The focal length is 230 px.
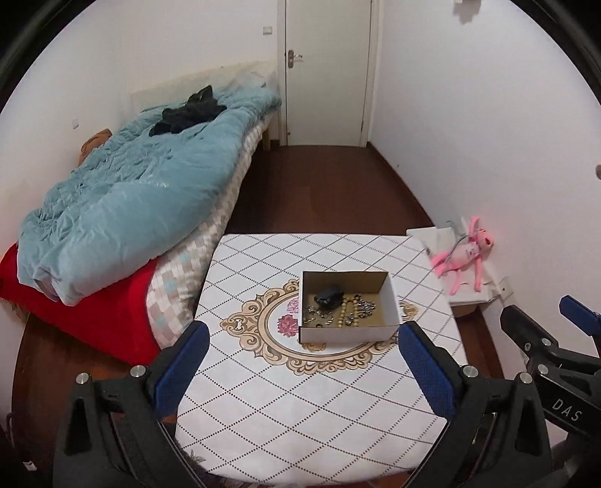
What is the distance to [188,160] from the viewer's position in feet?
1.968

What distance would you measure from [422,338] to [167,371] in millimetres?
106

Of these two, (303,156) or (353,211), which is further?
(303,156)

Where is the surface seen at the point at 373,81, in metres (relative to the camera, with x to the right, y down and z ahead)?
(0.695, -1.690, 1.698)

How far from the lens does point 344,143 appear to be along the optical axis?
2227 millimetres

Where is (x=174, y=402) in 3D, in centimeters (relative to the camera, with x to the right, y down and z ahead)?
(-5.0, 5.7, 6.6)

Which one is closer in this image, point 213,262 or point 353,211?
point 213,262

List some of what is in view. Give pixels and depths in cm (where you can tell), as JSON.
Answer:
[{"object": "closed door", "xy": [326, 71], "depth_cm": 163.7}, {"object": "table", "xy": [300, 393], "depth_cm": 33.7}, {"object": "black band", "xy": [328, 295]}, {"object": "blue duvet", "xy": [131, 202], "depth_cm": 42.9}, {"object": "pink plush toy", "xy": [466, 255], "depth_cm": 79.8}, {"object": "open cardboard box", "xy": [390, 300], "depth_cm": 40.8}]

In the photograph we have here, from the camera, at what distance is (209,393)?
327 millimetres

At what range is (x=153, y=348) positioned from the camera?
1.398 feet

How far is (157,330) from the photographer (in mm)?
410

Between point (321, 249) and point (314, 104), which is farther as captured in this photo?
point (314, 104)

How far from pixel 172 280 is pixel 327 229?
964 millimetres

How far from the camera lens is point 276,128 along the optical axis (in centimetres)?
207.0

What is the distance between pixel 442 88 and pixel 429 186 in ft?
2.073

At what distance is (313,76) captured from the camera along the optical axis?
65.98 inches

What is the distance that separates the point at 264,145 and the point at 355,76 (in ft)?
3.794

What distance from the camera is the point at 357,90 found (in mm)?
1777
